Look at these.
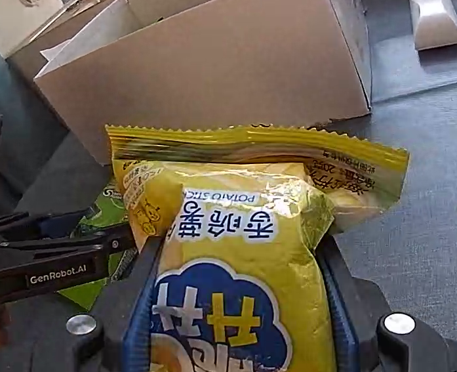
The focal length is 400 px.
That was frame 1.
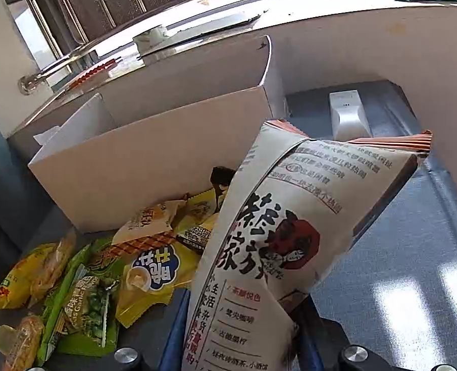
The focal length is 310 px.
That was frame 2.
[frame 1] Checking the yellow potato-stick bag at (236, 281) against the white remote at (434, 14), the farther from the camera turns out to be the white remote.
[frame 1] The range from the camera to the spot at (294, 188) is 112 mm.
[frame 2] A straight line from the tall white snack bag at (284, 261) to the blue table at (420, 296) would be 154 mm long.
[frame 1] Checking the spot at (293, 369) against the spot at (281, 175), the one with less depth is the spot at (293, 369).
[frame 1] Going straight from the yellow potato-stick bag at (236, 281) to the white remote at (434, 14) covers 308 mm.
